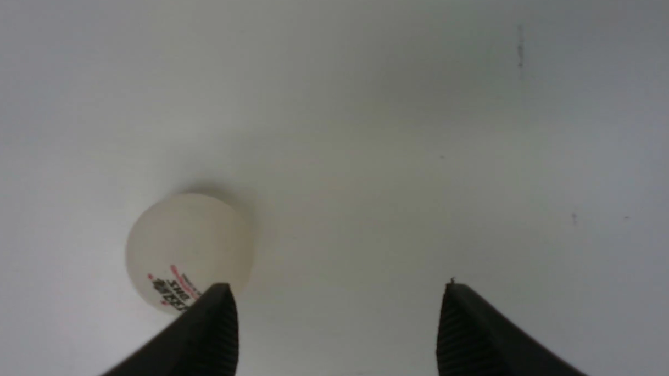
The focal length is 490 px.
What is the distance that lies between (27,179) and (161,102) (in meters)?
0.06

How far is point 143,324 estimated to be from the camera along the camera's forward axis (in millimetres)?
184

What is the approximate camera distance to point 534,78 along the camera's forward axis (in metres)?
0.21

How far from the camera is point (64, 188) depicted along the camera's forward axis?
7.12 inches

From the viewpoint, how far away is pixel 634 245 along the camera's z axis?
8.61 inches

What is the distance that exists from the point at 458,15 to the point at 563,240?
10.5 centimetres

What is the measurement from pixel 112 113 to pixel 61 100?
1.8cm

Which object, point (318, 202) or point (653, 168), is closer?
point (318, 202)

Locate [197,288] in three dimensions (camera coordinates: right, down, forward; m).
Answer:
(-0.052, 0.038, 0.188)

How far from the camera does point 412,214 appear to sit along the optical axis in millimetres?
203

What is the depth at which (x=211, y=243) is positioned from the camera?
0.19 meters

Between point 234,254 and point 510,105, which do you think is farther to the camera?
point 510,105

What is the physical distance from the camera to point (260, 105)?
0.19m

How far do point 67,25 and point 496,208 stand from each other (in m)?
0.18

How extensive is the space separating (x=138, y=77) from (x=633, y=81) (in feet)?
0.68

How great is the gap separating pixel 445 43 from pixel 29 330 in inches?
7.63

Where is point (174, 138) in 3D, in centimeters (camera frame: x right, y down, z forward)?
(-6.1, -1.9, 18.8)

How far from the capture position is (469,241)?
0.21 metres

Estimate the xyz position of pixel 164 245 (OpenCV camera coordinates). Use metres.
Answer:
(-0.064, 0.022, 0.186)

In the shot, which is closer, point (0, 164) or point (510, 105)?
point (0, 164)

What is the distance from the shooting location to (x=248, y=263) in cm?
19.1
